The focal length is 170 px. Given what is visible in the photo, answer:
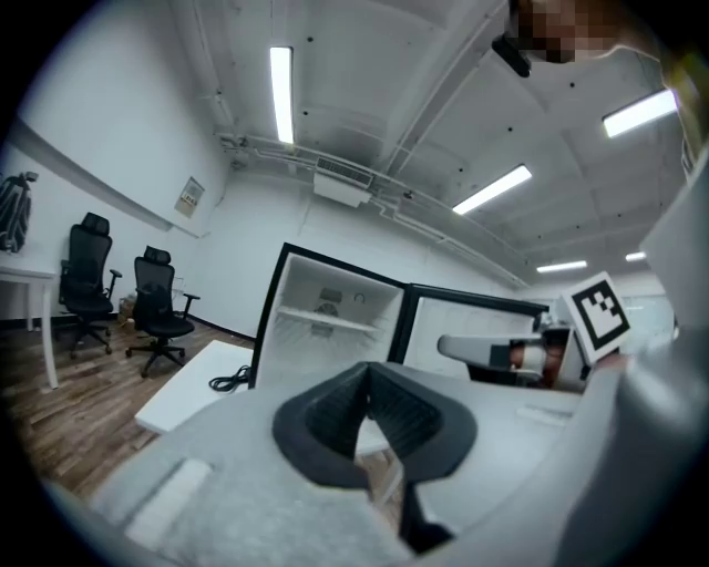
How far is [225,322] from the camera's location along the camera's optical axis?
2567mm

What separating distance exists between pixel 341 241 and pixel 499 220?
350.0 centimetres

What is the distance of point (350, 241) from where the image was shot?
3069mm

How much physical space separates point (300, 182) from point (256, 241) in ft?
4.619

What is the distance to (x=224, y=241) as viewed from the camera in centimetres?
256.1

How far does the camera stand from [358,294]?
0.711 metres

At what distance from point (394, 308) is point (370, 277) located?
14.2 centimetres

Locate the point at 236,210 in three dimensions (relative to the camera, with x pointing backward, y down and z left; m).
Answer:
(-2.612, -1.350, 2.315)

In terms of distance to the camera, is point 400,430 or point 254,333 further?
point 254,333

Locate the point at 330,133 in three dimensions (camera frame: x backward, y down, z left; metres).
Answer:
(-2.062, -2.303, 0.436)

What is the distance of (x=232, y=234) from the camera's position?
8.524 ft

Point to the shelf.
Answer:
(324,320)

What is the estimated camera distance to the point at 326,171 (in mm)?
2253

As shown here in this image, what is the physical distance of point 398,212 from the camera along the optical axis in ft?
9.105

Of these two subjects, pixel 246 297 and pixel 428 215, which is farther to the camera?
pixel 428 215

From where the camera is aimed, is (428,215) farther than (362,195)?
Yes

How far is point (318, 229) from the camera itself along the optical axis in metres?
2.944

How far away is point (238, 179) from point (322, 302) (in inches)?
144.26
